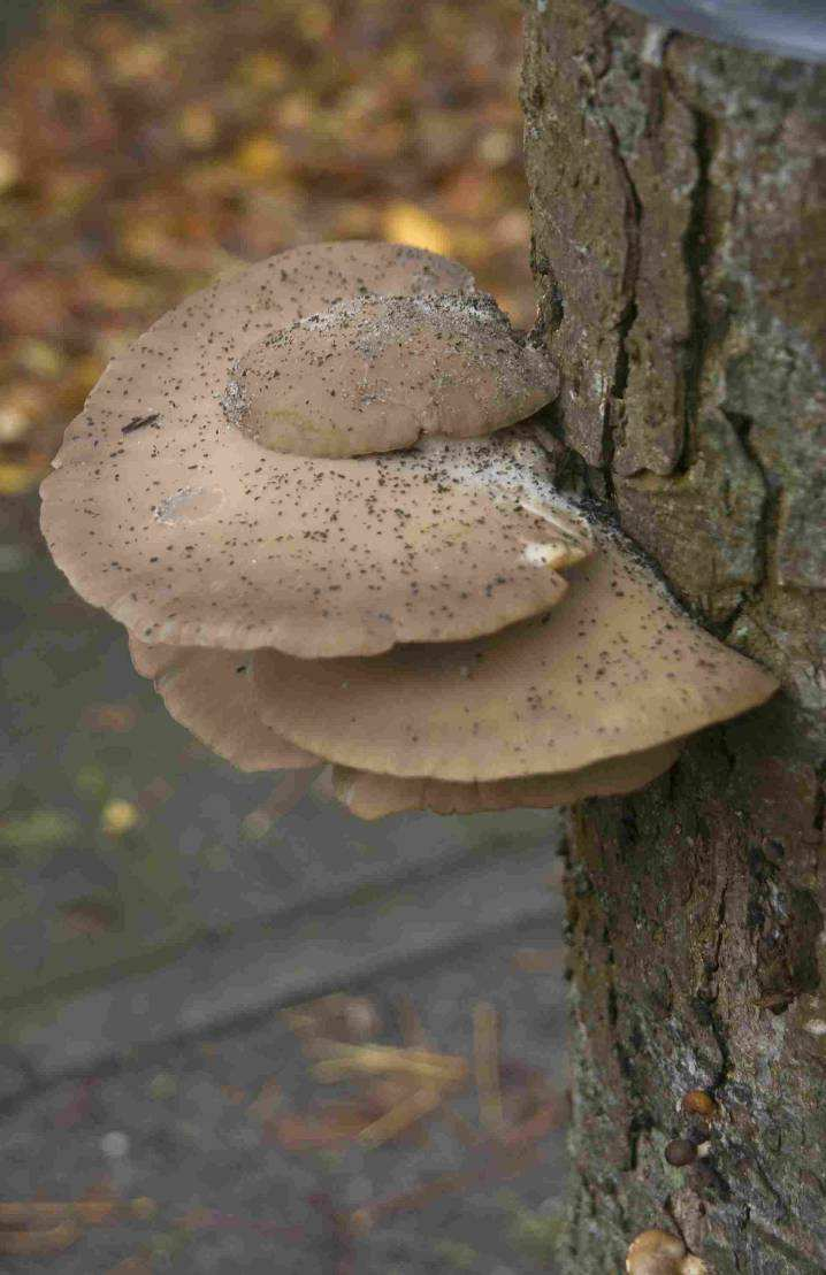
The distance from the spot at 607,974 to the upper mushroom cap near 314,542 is 156 mm.
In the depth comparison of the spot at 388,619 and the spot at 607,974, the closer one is the spot at 388,619.
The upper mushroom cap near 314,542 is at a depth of 445 mm.
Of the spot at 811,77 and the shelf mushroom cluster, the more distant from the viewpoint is the shelf mushroom cluster.
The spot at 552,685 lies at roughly 436 mm from the camera.
